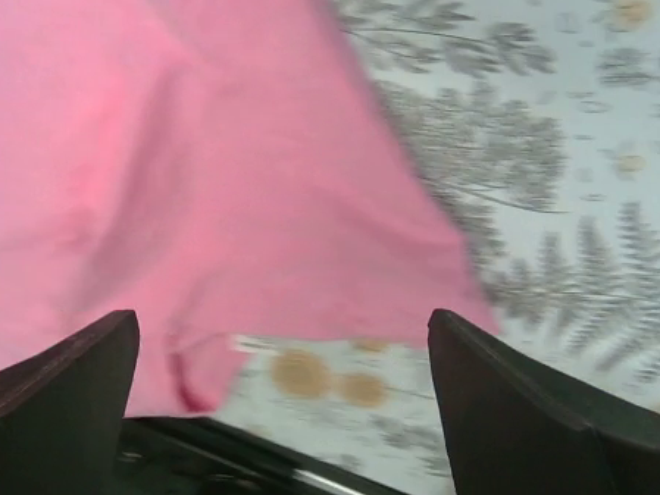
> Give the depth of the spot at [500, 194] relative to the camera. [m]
0.290
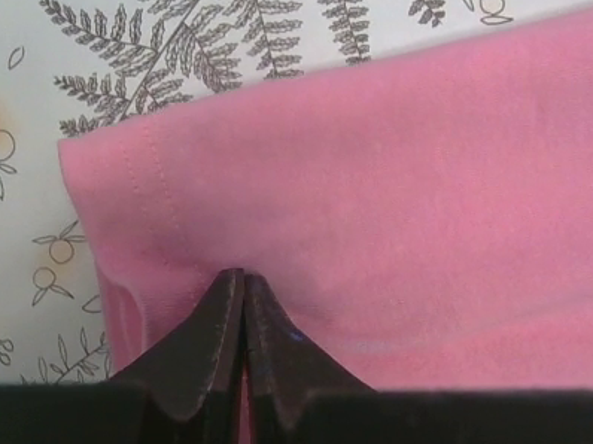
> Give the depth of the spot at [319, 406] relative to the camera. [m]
0.034
